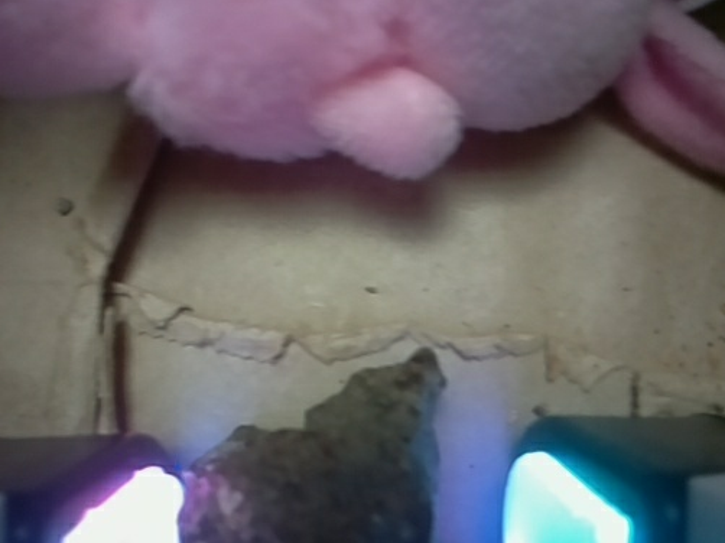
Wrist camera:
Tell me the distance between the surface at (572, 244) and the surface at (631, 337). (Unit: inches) Somewhere around 0.6 in.
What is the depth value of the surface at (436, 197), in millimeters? Approximately 73 mm.
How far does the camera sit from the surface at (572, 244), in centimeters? Depth: 7.2 cm.
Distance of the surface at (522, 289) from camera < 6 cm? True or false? False.
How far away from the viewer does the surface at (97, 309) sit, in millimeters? It's 67 mm away.
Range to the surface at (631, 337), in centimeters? 6.9 cm.
